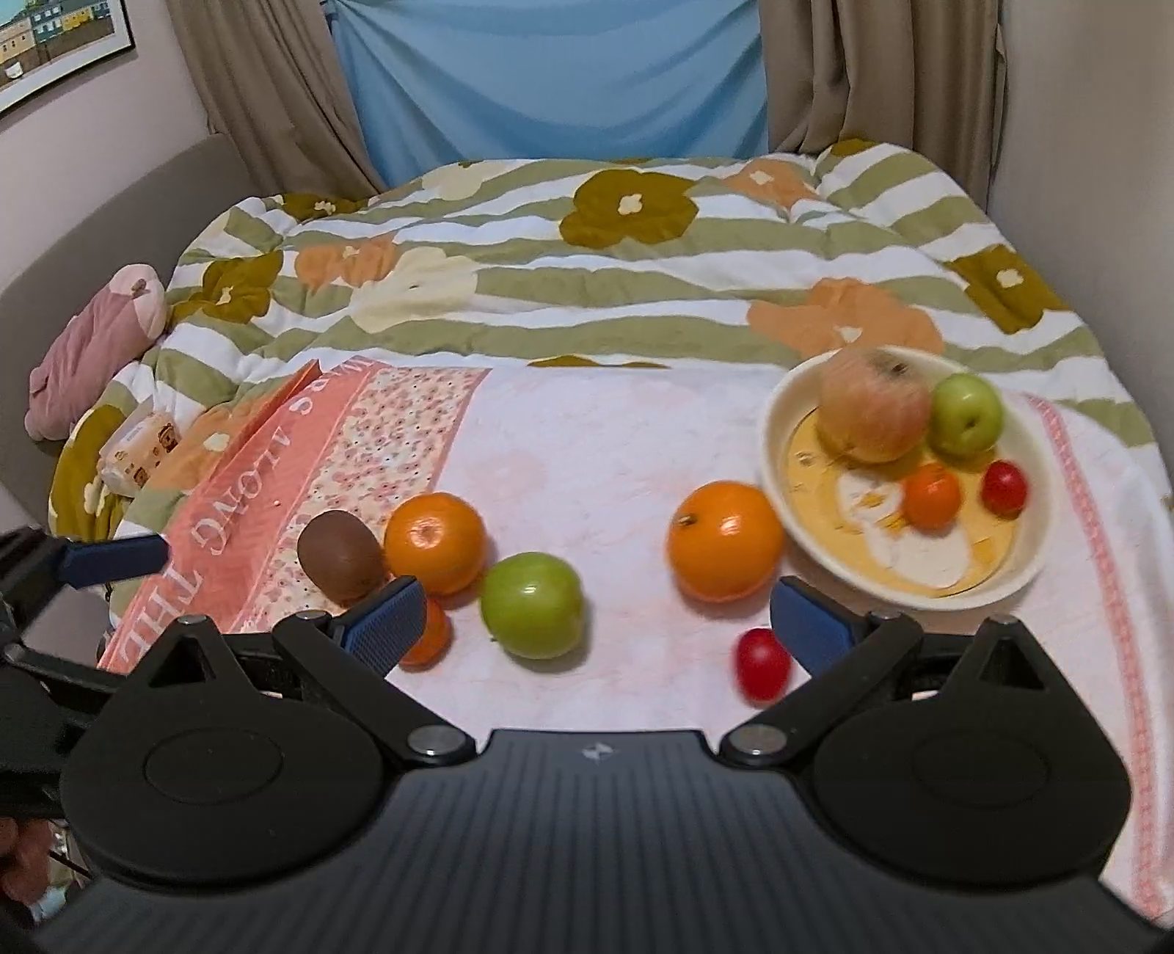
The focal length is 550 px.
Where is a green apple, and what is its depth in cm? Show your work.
Location: (532, 594)
Opposite edges: (480, 606), (584, 606)
Size in the image = 584 − 480 = 104 px
Real size ≈ 5.0 cm
Distance = focal length × real size ÷ size in the image = 550 × 5.0 ÷ 104 = 26.4 cm
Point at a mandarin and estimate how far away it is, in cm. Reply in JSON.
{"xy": [723, 548], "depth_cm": 24.8}
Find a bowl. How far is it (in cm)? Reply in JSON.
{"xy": [797, 395], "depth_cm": 33.6}
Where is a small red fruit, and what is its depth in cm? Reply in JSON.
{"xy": [760, 657], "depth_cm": 23.0}
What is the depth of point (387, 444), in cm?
39.4
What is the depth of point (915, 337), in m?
0.642
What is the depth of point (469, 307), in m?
0.835
